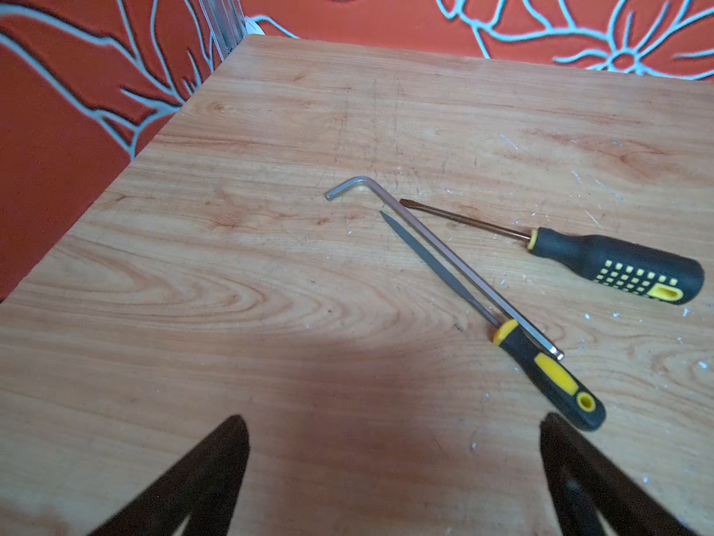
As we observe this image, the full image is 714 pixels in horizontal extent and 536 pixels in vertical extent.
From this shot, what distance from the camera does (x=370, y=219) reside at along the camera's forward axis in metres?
0.227

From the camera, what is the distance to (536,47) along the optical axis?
34.4 cm

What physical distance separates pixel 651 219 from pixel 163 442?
0.345 meters

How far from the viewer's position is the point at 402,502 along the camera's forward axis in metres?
0.140

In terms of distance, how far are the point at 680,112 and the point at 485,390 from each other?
35.9cm

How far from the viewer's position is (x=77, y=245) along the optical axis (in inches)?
9.27

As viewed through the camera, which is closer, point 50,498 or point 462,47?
point 50,498

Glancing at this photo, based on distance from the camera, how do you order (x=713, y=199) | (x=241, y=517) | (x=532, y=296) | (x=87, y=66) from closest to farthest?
(x=241, y=517) < (x=532, y=296) < (x=713, y=199) < (x=87, y=66)

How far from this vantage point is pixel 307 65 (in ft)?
1.164

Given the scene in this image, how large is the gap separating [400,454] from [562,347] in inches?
4.31

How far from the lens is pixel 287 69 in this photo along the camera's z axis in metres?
0.352

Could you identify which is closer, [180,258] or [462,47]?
[180,258]

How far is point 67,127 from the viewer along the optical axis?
0.283 meters

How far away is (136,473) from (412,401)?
13.5 cm

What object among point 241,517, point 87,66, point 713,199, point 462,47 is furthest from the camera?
point 462,47

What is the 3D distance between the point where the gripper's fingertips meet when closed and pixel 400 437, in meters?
0.068

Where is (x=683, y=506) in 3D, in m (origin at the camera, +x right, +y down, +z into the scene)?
(0.151, 0.104, 0.125)

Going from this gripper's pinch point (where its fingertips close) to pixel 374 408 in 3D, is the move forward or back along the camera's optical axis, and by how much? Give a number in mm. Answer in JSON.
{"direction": "forward", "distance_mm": 66}

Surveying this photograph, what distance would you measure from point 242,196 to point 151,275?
8.1cm

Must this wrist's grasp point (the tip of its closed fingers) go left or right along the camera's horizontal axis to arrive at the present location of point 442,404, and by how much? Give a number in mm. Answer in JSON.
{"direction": "right", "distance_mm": 36}

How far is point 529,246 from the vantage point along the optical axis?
0.193 meters

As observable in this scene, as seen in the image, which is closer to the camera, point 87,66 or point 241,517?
point 241,517

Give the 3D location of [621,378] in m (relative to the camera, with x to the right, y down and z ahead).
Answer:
(0.149, 0.059, 0.154)

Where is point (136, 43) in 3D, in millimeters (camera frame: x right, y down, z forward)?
(-221, -213, 326)

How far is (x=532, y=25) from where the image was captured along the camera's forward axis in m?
0.329

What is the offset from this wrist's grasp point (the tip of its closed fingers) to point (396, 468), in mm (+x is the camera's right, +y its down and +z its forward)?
(9, 43, 52)

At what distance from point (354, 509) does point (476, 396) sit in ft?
0.254
